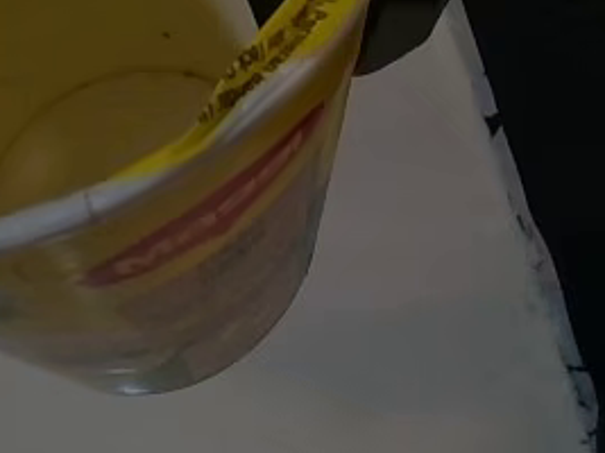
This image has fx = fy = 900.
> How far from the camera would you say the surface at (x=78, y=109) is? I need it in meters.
0.149
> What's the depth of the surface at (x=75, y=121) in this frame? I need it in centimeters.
14.9
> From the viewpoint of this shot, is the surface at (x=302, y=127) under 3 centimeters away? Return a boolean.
False
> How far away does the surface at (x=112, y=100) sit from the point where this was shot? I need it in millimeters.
151
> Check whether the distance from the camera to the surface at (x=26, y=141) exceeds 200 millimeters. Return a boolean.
False
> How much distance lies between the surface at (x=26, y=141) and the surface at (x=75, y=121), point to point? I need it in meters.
0.009
